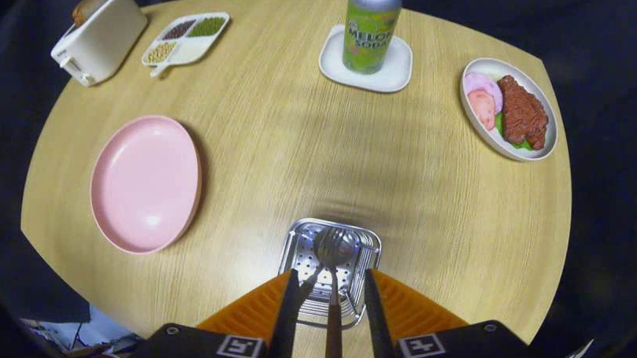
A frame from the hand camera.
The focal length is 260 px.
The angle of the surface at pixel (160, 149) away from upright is 85 degrees.
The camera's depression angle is 76 degrees.
